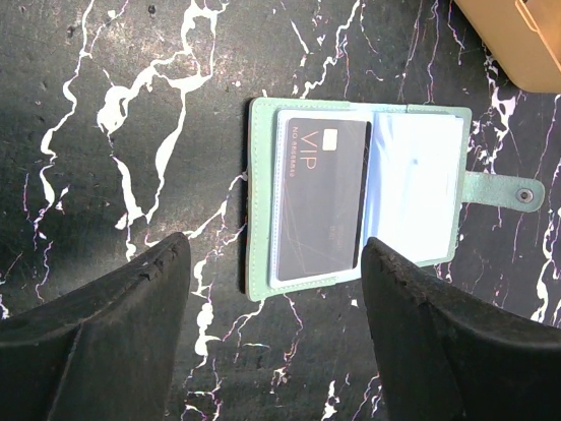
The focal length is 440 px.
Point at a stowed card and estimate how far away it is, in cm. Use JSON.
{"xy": [322, 138], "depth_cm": 22.7}
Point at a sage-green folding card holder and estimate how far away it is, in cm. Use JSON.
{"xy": [493, 189], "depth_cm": 29.4}
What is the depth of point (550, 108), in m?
0.334
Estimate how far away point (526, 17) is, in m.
0.235
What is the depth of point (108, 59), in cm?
18.0
